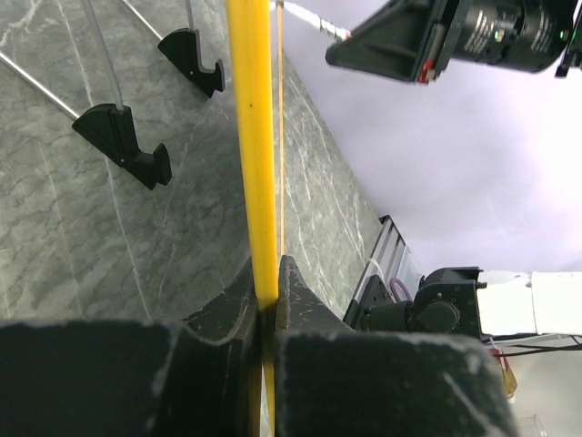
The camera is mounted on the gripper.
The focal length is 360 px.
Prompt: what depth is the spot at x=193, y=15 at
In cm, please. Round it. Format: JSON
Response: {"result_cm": 42}

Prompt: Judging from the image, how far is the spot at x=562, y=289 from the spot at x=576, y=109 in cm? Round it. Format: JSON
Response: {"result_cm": 32}

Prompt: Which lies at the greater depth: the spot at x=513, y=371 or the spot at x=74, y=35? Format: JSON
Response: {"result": "spot at x=513, y=371"}

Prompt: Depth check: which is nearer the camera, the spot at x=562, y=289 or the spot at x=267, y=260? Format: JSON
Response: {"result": "spot at x=267, y=260"}

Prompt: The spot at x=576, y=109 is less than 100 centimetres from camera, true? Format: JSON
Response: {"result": true}

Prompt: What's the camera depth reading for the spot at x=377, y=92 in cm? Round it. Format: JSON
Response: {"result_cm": 60}

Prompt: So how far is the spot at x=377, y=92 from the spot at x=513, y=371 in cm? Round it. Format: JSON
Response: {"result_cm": 70}

